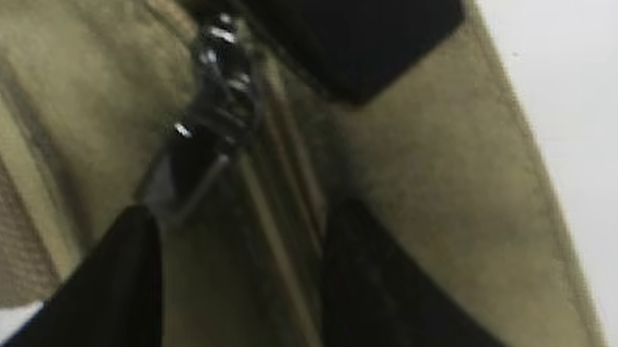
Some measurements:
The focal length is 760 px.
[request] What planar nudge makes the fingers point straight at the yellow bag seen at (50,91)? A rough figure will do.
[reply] 3 cm left; 2 cm up
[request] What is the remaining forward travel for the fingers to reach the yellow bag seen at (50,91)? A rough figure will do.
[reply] About 2 cm
